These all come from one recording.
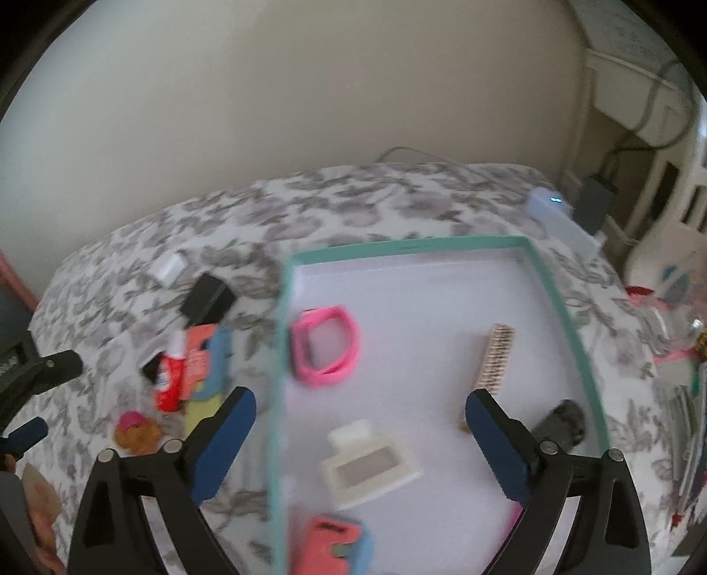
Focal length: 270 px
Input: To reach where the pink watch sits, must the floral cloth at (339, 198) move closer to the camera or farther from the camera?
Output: closer
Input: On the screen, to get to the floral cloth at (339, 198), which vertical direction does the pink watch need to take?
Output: up
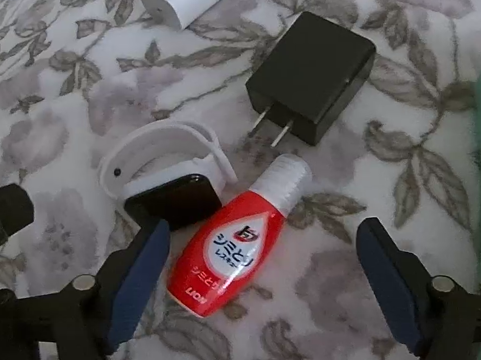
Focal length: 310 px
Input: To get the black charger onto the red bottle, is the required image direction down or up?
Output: down
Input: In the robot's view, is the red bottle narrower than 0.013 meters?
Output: no
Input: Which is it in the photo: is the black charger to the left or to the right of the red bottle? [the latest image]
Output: right
